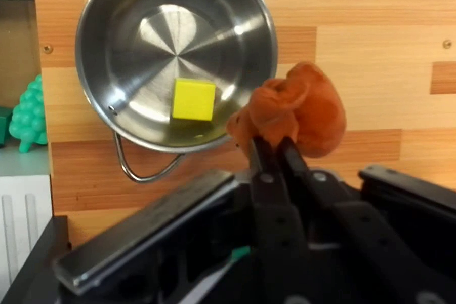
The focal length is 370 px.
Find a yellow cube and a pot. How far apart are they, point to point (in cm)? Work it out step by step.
Yellow cube: pixel (194, 100), depth: about 28.2 cm
Pot: pixel (132, 59), depth: about 29.8 cm
Gap across the image: about 6.1 cm
Depth gap = 29.8 - 28.2 = 1.6 cm
Distance = sqrt(gap across the image^2 + depth gap^2) = sqrt(6.1^2 + 1.6^2) = 6.3 cm
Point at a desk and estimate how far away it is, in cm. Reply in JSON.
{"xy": [375, 51], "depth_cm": 32.2}
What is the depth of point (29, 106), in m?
0.364
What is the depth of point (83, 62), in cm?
24.2
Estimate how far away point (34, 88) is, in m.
0.370
